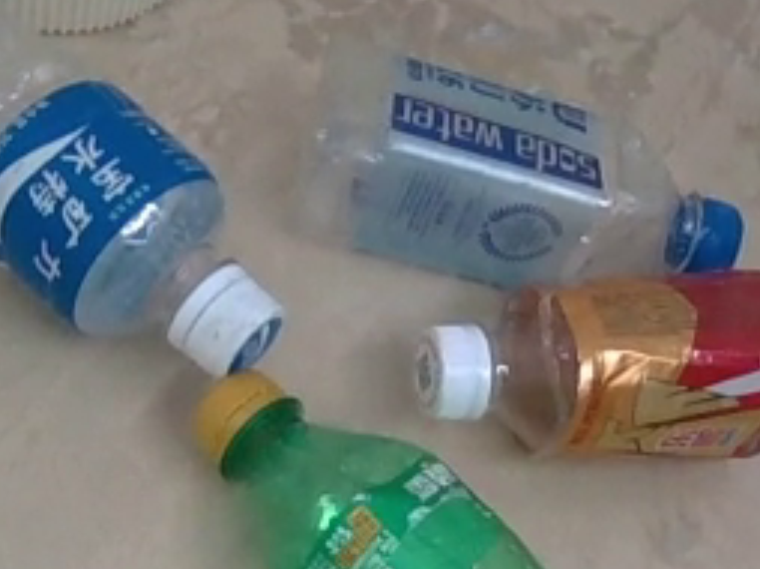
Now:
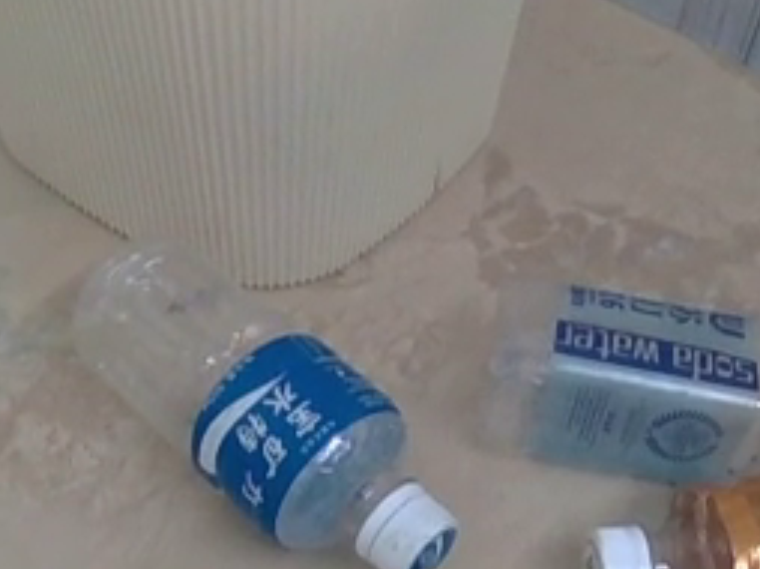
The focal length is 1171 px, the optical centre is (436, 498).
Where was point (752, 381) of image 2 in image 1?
[595, 178]
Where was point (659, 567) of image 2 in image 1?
[499, 369]
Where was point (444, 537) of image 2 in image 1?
[270, 327]
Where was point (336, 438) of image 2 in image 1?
[151, 205]
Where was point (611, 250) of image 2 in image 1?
[432, 30]
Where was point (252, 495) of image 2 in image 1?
[48, 268]
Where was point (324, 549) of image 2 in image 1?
[127, 336]
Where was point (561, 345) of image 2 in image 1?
[398, 122]
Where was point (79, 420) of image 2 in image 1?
out of view
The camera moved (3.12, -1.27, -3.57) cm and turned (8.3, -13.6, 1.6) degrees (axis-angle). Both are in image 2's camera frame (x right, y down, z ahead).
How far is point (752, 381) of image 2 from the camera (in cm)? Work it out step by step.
Same point in image 1: (595, 178)
Lens distortion: small
Corrected for the turn = (595, 178) rotated by (-8.3, 13.6, -1.6) degrees = (877, 333)
Disparity in x = 877 - 752 = 125 px
Pixels from centre = 877 - 436 = 441 px
Depth = (focal length * move right - pixels from centre * move ahead) / disparity = (1171 * 3.12 - 441 * (-3.57)) / 125 = (3653.52 - (-1574.37)) / 125 = 5227.89 / 125 = 41.8 cm
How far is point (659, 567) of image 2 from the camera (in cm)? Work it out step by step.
Same point in image 1: (499, 369)
Lens distortion: small
Corrected for the turn = (499, 369) rotated by (-8.3, 13.6, -1.6) degrees = (785, 532)
Disparity in x = 785 - 659 = 126 px
Pixels from centre = 785 - 436 = 349 px
Depth = (focal length * move right - pixels from centre * move ahead) / disparity = (1171 * 3.12 - 349 * (-3.57)) / 126 = (3653.52 - (-1245.93)) / 126 = 4899.45 / 126 = 38.9 cm
